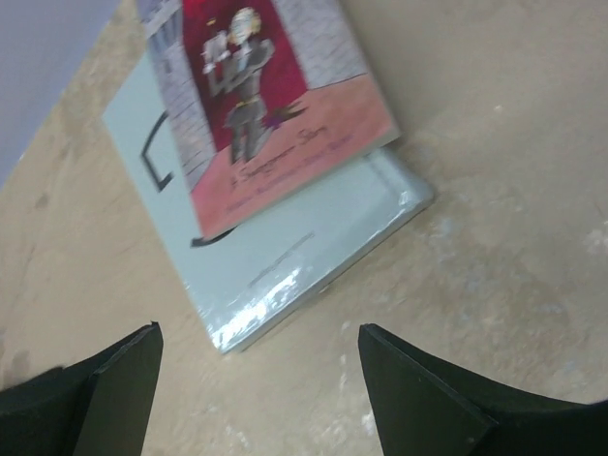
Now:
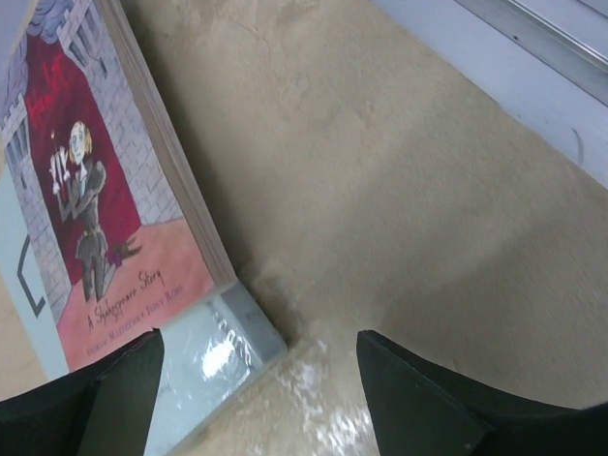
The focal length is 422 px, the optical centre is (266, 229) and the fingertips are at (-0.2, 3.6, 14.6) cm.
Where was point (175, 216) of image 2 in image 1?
[353, 74]
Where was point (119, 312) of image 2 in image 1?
[271, 168]
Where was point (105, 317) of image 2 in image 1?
[252, 175]
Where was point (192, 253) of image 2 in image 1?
[370, 102]
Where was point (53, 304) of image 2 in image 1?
[189, 172]
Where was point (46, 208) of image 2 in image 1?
[195, 87]
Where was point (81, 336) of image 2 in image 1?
[221, 196]
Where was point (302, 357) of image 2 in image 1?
[441, 211]
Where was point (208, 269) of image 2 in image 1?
[388, 113]
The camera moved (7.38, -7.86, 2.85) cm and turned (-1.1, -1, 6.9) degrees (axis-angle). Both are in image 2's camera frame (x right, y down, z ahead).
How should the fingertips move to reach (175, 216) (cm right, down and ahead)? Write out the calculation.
Match in image 1: (353, 74)
Lens distortion: small
Without the rotation = (353, 74) rotated by (1.1, 1, -6.9) degrees = (341, 54)
Shift in x = 341 - 175 = 166 px
Pixels from centre = 341 - 266 = 75 px
Depth = (focal length * move right - pixels from centre * move ahead) / shift = (422 * 7.38 - 75 * 2.85) / 166 = (3114.36 - 213.75) / 166 = 2900.61 / 166 = 17.5 cm
Right of the camera = (x - centre x) * depth / focal length = (175 - 266) * 17.5 / 422 = -3.8 cm
Down from the camera = (y - centre y) * depth / focal length = (216 - 229) * 17.5 / 422 = -0.5 cm
From the fingertips = (right, down, depth) - fingertips = (-3.8, -0.5, 17.5) - (-0.2, 3.6, 14.6) = (-3.6, -4.1, 2.9) cm
Would the fingertips close on that exact spot? no
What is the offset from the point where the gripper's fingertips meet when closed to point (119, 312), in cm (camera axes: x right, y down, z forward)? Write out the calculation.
Match in image 1: (271, 168)
Lens distortion: small
Without the rotation = (271, 168) rotated by (1.1, 1, -6.9) degrees = (270, 159)
Shift in y = 159 - 312 = -153 px
Pixels from centre = 159 - 229 = -70 px
Depth = (focal length * move down - pixels from centre * move ahead) / shift = (422 * (-7.86) - (-70) * 2.85) / (-153) = (-3316.92 - (-199.5)) / (-153) = -3117.42 / (-153) = 20.4 cm
Right of the camera = (x - centre x) * depth / focal length = (119 - 266) * 20.4 / 422 = -7.1 cm
Down from the camera = (y - centre y) * depth / focal length = (312 - 229) * 20.4 / 422 = 4.0 cm
From the fingertips = (right, down, depth) - fingertips = (-7.1, 4.0, 20.4) - (-0.2, 3.6, 14.6) = (-6.9, 0.4, 5.8) cm
Would the fingertips close on that exact spot? no
